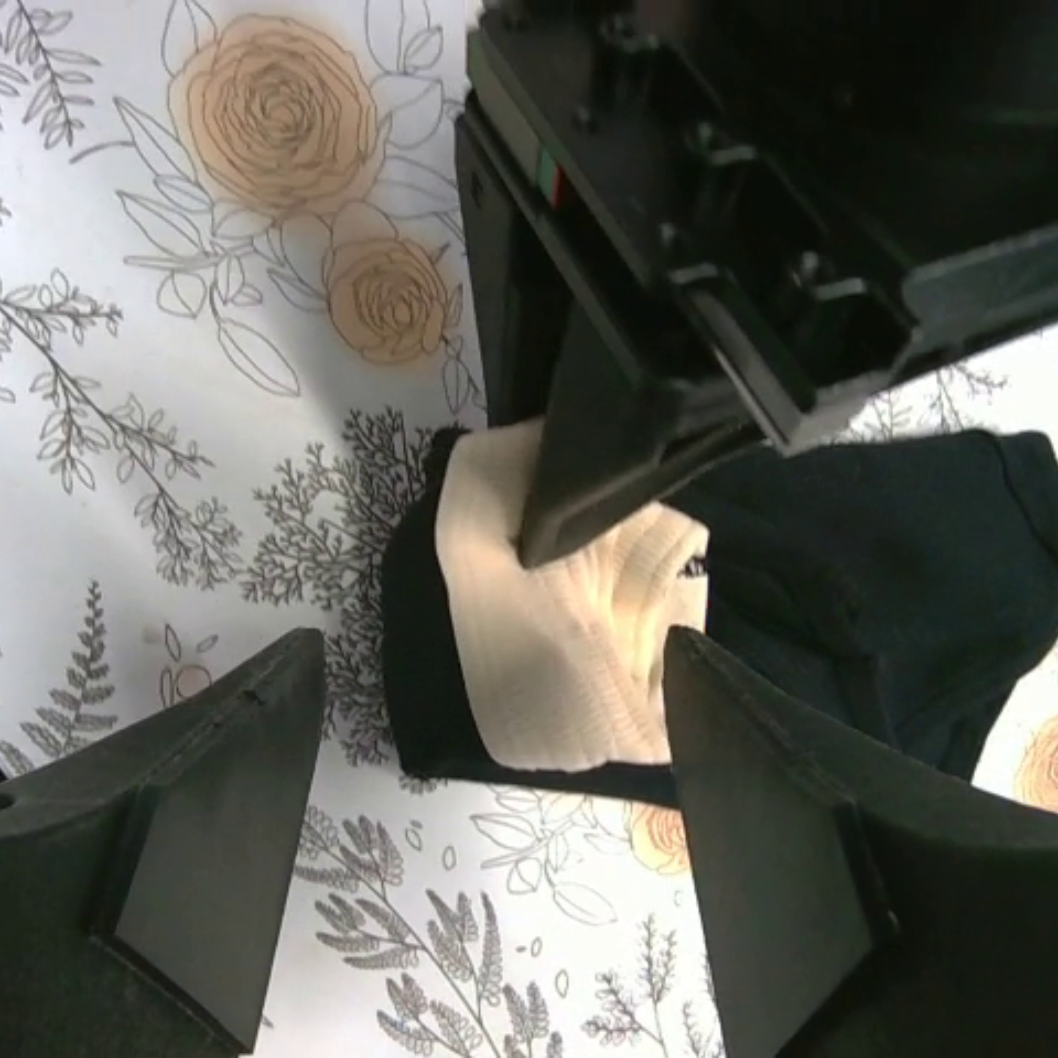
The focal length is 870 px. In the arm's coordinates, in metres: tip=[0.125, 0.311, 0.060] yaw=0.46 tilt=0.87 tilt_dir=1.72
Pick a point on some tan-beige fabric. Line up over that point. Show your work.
Tan-beige fabric: at (560, 640)
Going straight down, the gripper lands at: (465, 635)
Gap right in the image ≈ 0.019 m
Gap up in the image ≈ -0.002 m
Image right, in the arm's axes = (cos(yaw), sin(yaw)) = (cos(0.46), sin(0.46)) = (0.896, 0.444)
Image up, in the arm's axes = (-sin(yaw), cos(yaw)) = (-0.444, 0.896)
Move = gap right × image right + gap up × image up = 0.019 × (0.896, 0.444) + (-0.002) × (-0.444, 0.896) = (0.018, 0.007) m
Target = tip + move = (0.125, 0.311) + (0.018, 0.007) = (0.143, 0.318) m
Distance to move = √(0.018² + 0.007²) = 0.019 m
Lined up to begin with (within 0.02 m)? 0.019 < 0.02, so yes
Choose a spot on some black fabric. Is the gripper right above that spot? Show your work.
Black fabric: at (893, 578)
Going straight down, the gripper lands at: (465, 635)
Gap right in the image ≈ 0.124 m
Gap up in the image ≈ 0.005 m
Image right, in the arm's axes = (cos(yaw), sin(yaw)) = (cos(0.46), sin(0.46)) = (0.896, 0.444)
Image up, in the arm's axes = (-sin(yaw), cos(yaw)) = (-0.444, 0.896)
Move = gap right × image right + gap up × image up = 0.124 × (0.896, 0.444) + 0.005 × (-0.444, 0.896) = (0.109, 0.060) m
Target = tip + move = (0.125, 0.311) + (0.109, 0.060) = (0.234, 0.371) m
Distance to move = √(0.109² + 0.060²) = 0.124 m
Lined up (within 0.02 m)? 0.124 ≥ 0.02, so no
